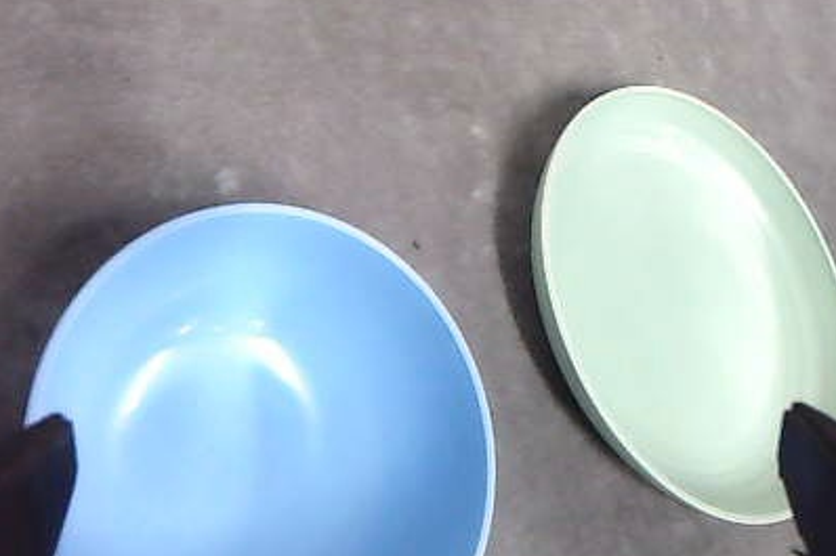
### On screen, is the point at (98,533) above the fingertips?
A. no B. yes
A

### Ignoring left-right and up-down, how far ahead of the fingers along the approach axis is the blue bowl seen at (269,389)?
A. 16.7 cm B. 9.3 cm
A

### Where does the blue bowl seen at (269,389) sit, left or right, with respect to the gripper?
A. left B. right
A

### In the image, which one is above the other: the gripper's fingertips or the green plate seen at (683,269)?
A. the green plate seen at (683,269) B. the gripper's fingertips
A

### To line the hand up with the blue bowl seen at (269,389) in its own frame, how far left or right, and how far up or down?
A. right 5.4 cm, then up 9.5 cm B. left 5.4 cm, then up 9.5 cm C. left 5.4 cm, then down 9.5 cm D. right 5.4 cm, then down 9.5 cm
C

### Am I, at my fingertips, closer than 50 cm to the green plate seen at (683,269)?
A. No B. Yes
B

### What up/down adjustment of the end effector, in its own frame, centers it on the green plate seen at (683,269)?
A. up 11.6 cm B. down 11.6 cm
B

